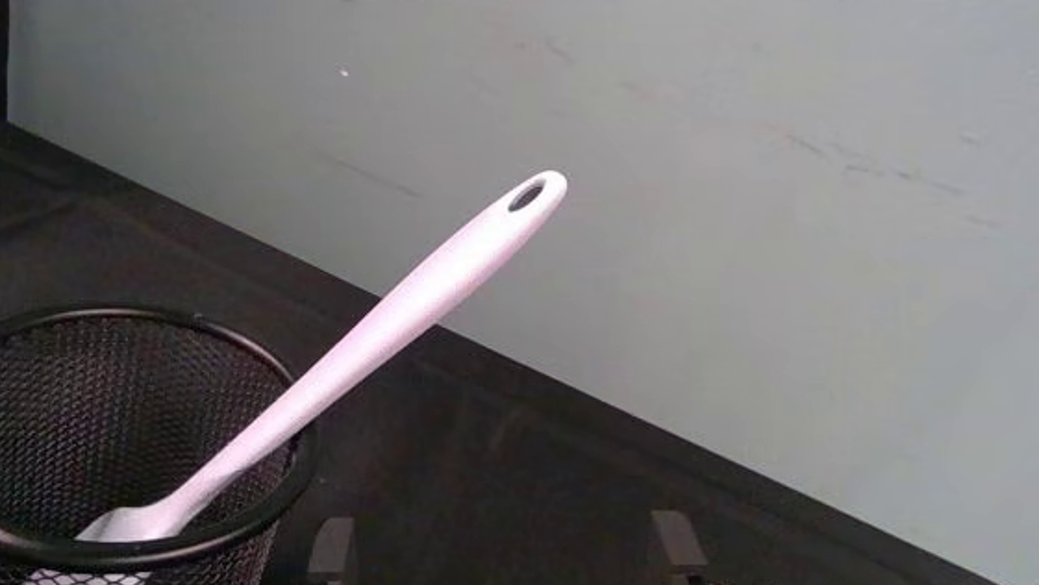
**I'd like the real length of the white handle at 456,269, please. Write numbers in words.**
Twelve centimetres

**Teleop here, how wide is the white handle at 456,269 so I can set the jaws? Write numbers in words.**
One centimetre

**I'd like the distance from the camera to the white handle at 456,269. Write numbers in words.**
Seventeen centimetres

